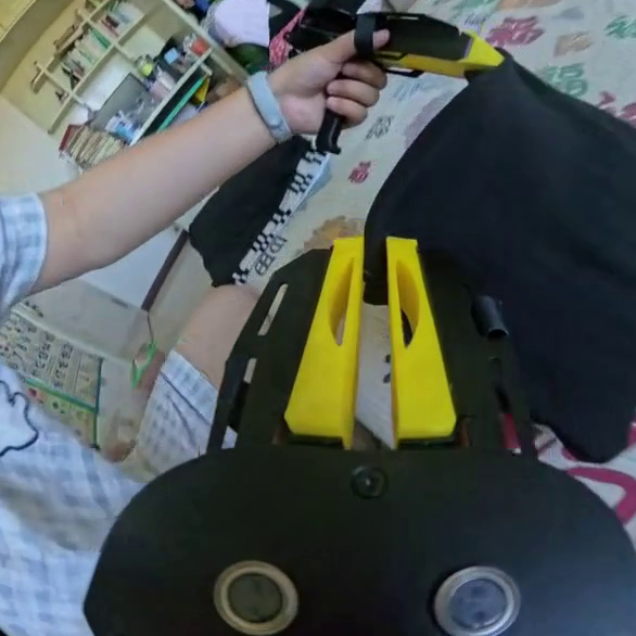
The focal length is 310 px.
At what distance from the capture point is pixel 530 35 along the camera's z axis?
0.32 m

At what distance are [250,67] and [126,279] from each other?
7.180 feet

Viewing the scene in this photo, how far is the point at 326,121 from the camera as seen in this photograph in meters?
0.25

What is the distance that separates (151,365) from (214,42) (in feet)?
7.29

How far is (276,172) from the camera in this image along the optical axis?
2.020ft

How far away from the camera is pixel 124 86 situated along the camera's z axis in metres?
1.76

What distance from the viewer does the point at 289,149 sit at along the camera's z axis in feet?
1.94

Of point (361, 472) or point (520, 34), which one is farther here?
point (520, 34)

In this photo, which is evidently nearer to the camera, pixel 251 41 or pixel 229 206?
pixel 229 206

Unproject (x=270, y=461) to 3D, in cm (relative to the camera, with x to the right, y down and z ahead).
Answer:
(-1.0, 2.8, 5.7)

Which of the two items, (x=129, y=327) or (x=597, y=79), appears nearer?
(x=597, y=79)

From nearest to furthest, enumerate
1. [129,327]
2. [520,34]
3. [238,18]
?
[520,34] < [238,18] < [129,327]

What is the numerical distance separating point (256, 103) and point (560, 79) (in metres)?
0.45

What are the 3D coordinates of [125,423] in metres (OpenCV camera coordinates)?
(-1.079, 0.626, 1.545)

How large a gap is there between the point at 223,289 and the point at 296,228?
0.18 metres

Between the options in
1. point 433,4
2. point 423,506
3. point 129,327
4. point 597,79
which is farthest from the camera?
point 129,327

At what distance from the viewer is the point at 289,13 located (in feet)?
4.03

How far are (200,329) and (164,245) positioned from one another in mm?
2642

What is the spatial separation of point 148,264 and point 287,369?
314.3cm

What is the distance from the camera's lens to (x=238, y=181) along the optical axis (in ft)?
2.26

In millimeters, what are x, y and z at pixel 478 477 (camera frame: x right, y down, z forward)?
(27, 31, 48)

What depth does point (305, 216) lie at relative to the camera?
23.08 inches

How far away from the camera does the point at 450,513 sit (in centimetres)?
4.5
